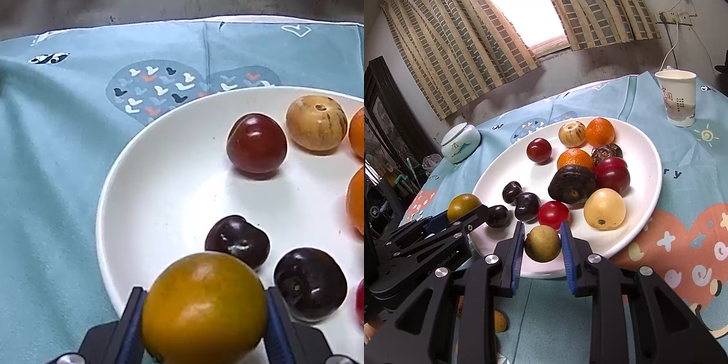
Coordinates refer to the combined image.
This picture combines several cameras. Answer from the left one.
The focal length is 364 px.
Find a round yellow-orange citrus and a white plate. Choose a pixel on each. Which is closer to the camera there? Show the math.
Round yellow-orange citrus: at (203, 330), depth ≈ 9.3 cm
White plate: at (156, 159), depth ≈ 22.6 cm
Compare the depths: 9.3 < 22.6
Closer: round yellow-orange citrus
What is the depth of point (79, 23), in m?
0.88
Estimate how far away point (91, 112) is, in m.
0.30
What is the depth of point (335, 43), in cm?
42.2
